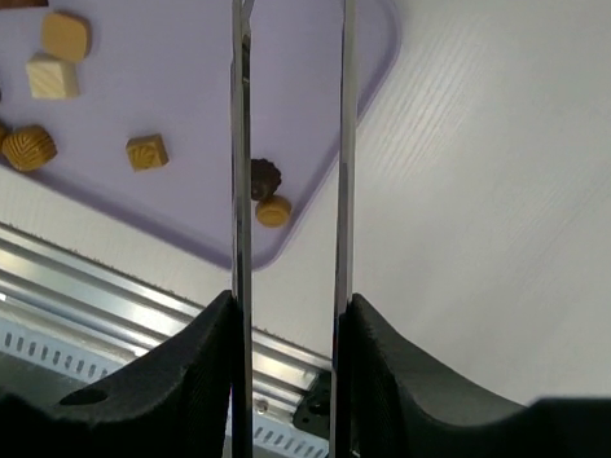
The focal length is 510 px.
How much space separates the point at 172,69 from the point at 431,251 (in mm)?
226

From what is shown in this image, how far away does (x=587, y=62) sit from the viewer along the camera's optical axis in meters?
0.319

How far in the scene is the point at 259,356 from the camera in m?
0.439

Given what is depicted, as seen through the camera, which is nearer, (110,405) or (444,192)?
(110,405)

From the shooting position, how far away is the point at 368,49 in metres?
0.317

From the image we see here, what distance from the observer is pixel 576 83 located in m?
0.325

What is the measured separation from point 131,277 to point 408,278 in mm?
221

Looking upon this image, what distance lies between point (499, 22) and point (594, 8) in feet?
0.184

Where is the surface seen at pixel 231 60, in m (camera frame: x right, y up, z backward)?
(-0.047, 0.107, -0.322)

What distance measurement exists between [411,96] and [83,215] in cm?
25.3

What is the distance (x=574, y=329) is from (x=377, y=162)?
0.738 feet

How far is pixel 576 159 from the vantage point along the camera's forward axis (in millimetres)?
349

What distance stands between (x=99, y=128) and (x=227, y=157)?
0.293ft

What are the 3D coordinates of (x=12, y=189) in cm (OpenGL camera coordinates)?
(-21.7, 2.9, -37.1)

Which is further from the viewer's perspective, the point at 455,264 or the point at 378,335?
the point at 455,264

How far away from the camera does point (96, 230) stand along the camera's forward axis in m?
0.386

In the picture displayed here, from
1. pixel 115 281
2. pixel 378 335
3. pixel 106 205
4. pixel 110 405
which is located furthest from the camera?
pixel 115 281

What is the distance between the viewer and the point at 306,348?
1.429ft

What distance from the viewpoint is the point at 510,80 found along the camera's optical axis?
32.6 cm

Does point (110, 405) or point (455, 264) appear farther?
point (455, 264)

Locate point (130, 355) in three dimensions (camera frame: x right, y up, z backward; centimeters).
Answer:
(-15.4, -11.1, -44.1)

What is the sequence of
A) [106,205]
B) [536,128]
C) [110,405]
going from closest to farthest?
[110,405] < [536,128] < [106,205]

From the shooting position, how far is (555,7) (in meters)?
0.305
